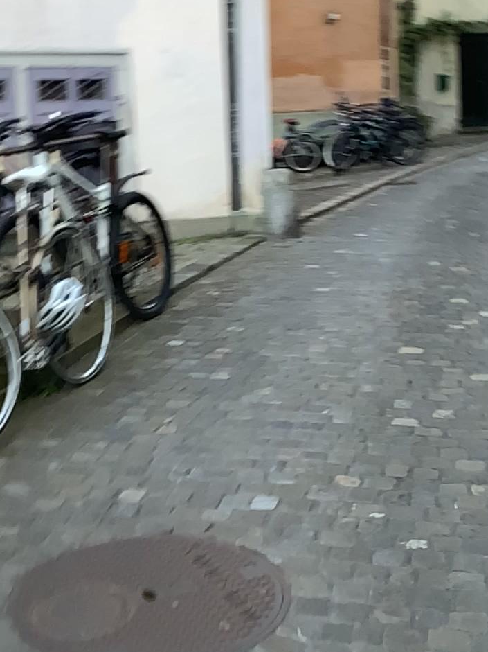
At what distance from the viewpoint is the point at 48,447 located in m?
4.02

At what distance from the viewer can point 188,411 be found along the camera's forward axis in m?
4.38

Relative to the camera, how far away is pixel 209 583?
9.76ft

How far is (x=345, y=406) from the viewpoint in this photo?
14.1 feet

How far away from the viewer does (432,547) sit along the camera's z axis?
3124mm

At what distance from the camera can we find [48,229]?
467 cm

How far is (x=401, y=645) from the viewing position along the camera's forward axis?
265cm

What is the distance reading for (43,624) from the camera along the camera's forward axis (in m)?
2.78

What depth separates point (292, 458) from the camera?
3819 mm
